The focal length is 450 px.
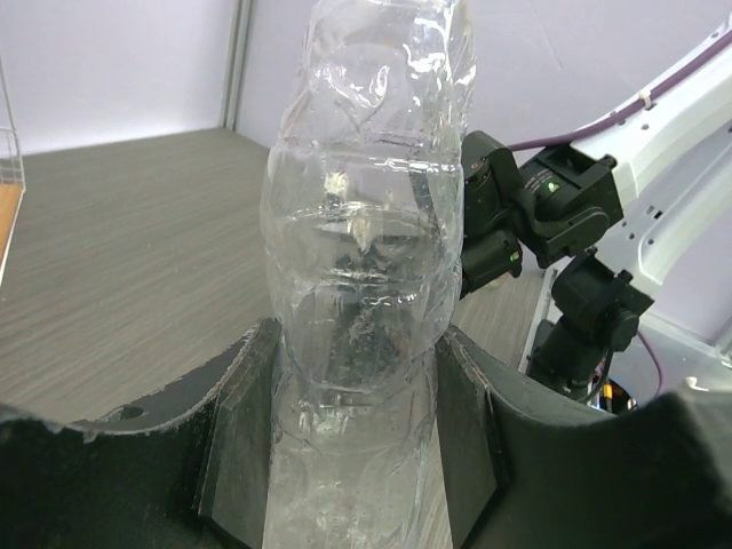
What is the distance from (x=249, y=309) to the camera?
0.474m

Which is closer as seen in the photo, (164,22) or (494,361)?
(494,361)

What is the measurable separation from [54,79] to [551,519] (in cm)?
80.6

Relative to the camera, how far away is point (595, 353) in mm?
486

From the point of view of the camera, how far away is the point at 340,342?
0.121 metres

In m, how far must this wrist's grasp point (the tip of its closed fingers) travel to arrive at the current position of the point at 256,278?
0.392

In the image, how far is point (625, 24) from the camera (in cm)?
61.0

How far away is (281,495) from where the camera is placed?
0.133 m

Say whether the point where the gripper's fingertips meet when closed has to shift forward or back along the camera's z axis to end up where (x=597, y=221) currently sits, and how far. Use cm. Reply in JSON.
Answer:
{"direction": "forward", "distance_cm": 19.1}

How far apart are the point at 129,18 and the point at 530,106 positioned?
638mm

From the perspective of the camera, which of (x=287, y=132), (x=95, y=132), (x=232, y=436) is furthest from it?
(x=95, y=132)

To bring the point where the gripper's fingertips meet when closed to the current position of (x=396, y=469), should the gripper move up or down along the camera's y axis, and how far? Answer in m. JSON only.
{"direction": "down", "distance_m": 0.039}

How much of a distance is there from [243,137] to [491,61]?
0.494 meters

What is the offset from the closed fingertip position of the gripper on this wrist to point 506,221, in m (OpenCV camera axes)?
(0.110, -0.061, 0.195)

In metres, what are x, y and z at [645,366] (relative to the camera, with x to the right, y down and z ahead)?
(0.383, 0.123, 0.612)

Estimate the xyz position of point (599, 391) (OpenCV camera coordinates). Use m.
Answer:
(0.278, 0.137, 0.532)

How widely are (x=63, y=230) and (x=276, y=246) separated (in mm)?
490

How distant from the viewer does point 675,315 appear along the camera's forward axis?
72.8cm

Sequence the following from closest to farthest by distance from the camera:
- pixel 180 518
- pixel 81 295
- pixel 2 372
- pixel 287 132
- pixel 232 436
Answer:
pixel 180 518 → pixel 232 436 → pixel 287 132 → pixel 2 372 → pixel 81 295

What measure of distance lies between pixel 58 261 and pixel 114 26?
434 mm

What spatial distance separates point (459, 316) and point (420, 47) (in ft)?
1.631

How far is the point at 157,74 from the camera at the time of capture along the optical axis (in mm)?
777

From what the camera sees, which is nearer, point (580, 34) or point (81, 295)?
point (81, 295)

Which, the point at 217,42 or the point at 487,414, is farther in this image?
the point at 217,42

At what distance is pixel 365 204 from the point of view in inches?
4.51

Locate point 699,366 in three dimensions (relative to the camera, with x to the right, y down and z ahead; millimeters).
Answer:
(485, 131, 647)

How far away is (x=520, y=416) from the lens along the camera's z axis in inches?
2.71
